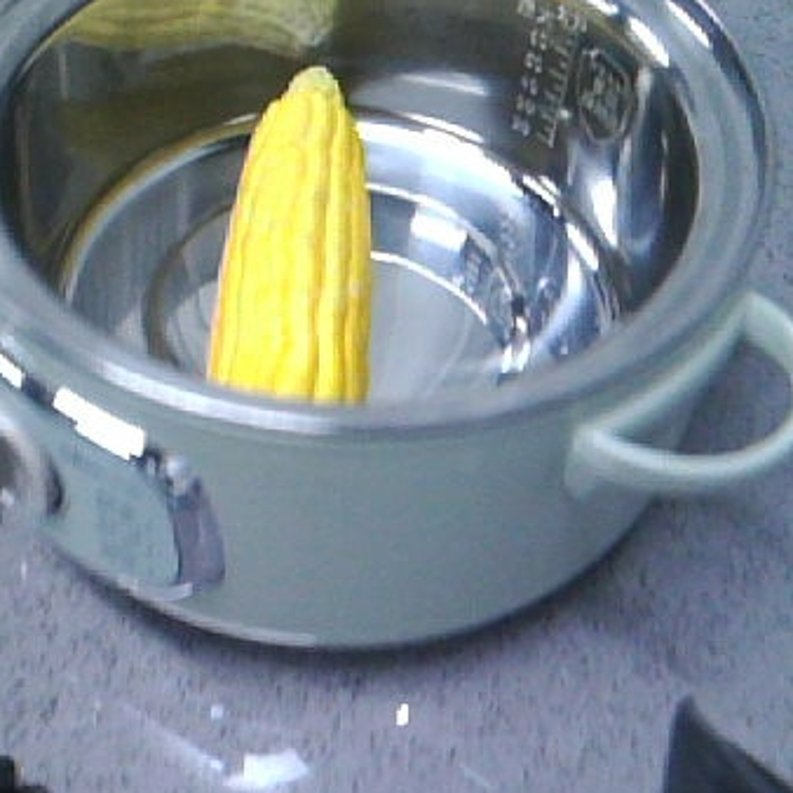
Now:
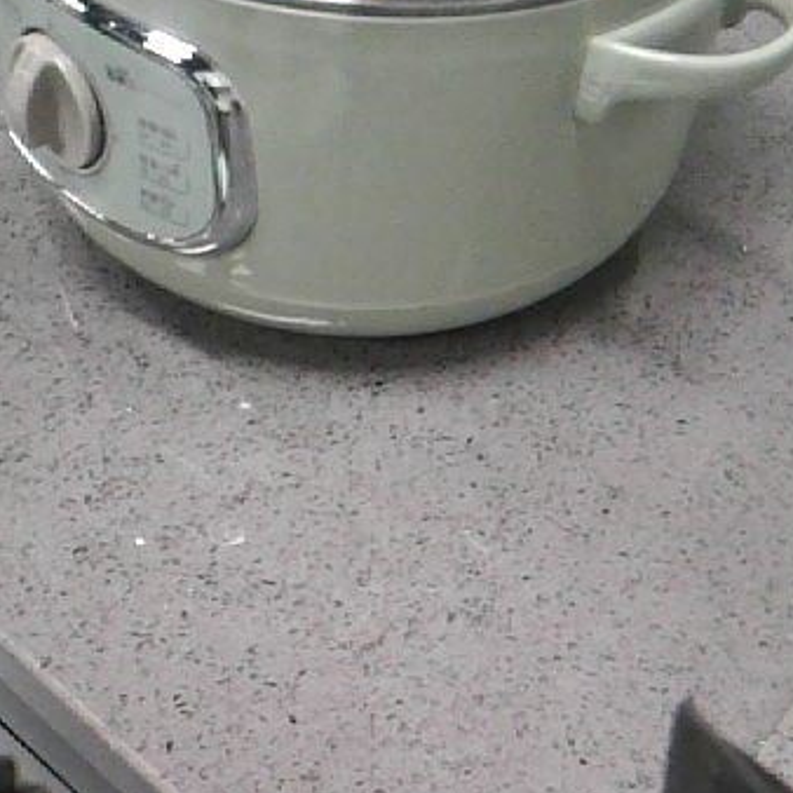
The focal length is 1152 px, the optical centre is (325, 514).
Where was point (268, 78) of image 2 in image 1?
[232, 480]
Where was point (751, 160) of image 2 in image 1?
[757, 394]
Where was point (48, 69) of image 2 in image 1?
[0, 437]
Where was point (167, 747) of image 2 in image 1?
out of view
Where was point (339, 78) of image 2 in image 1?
[307, 481]
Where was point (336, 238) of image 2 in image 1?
[309, 590]
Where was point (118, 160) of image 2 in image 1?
[76, 518]
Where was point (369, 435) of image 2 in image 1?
[347, 751]
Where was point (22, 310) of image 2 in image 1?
out of view
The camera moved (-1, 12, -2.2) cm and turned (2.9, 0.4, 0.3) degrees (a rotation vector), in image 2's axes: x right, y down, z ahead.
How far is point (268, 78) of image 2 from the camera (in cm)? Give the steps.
In image 1: (232, 480)
Lens distortion: small
Without the rotation = (232, 480) rotated by (-2.9, -0.4, -0.3) degrees = (224, 539)
Parallax in y = 539 - 78 = 461 px
Pixels from centre = 539 - 514 = 25 px
Depth = (focal length * move down - pixels from centre * move ahead) / parallax = (1152 * 12 - 25 * (-2.2)) / 461 = (13824 - (-55)) / 461 = 13879 / 461 = 30.1 cm
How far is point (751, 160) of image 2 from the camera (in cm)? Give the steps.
In image 1: (757, 394)
Lens distortion: small
Without the rotation = (757, 394) rotated by (-2.9, -0.4, -0.3) degrees = (746, 451)
Parallax in y = 451 - 160 = 291 px
Pixels from centre = 451 - 514 = -63 px
Depth = (focal length * move down - pixels from centre * move ahead) / parallax = (1152 * 12 - (-63) * (-2.2)) / 291 = (13824 - 138.6) / 291 = 13685.4 / 291 = 47.0 cm
